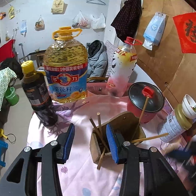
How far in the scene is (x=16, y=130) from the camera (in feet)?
2.882

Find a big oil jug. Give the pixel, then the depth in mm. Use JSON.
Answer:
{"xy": [66, 70], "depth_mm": 279}

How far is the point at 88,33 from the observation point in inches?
71.66

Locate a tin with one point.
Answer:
[176, 126]

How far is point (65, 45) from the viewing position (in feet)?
0.810

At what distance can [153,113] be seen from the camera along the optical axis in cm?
32.3

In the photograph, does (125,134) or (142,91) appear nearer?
(125,134)

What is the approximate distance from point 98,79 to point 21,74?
1.921 meters

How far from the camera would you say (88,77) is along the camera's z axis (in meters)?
0.907

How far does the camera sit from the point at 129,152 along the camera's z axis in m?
0.067

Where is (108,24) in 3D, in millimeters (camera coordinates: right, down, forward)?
(275, -1593, 1550)

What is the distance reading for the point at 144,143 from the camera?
0.340 meters

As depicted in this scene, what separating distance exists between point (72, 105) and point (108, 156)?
261 millimetres

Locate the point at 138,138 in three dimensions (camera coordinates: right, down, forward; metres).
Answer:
(0.125, 0.119, 0.241)

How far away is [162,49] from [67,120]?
0.891 metres

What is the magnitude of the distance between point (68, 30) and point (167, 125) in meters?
0.537

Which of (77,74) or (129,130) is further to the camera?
(77,74)

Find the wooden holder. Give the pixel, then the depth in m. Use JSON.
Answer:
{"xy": [122, 120], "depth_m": 0.214}

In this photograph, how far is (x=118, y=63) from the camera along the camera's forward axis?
1.149 feet

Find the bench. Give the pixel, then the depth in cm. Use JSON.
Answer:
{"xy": [78, 178], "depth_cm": 22.2}

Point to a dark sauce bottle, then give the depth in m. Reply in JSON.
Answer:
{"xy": [37, 93], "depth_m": 0.217}

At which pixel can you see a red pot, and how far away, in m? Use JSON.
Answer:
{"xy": [136, 98], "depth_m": 0.350}

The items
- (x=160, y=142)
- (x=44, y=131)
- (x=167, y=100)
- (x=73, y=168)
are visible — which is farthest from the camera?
(x=167, y=100)
